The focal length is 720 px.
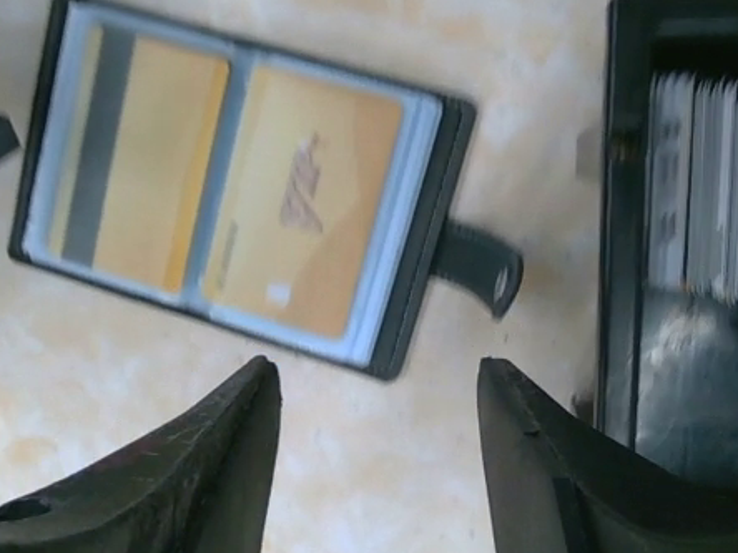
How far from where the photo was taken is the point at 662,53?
0.165 meters

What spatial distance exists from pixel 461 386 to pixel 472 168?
78 mm

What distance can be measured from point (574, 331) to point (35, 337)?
0.683ft

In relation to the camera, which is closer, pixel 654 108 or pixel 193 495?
pixel 193 495

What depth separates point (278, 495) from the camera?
279mm

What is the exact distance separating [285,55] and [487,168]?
0.081 metres

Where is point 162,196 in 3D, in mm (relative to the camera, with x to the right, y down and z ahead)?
(-73, -28, 259)

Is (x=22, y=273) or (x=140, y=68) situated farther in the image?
(x=22, y=273)

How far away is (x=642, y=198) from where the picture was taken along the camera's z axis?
165 mm

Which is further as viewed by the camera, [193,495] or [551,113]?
[551,113]

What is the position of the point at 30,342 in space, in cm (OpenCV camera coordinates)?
(-13.4, 2.6, 29.1)

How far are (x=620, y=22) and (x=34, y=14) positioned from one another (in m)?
0.218

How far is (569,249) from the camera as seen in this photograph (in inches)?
9.66

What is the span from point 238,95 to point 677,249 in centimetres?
15.2

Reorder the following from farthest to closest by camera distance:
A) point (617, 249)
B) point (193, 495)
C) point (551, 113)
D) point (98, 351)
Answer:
point (98, 351)
point (551, 113)
point (617, 249)
point (193, 495)

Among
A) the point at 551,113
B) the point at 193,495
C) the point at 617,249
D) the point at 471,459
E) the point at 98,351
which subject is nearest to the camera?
the point at 193,495

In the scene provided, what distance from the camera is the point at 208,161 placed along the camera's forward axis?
0.254m

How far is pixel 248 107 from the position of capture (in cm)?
24.9

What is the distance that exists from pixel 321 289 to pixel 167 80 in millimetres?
91

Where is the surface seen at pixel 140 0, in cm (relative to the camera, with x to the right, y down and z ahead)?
(-8.3, -10.1, 26.4)

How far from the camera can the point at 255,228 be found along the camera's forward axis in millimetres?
255

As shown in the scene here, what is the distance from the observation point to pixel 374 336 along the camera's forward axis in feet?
0.831

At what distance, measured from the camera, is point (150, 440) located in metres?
0.100
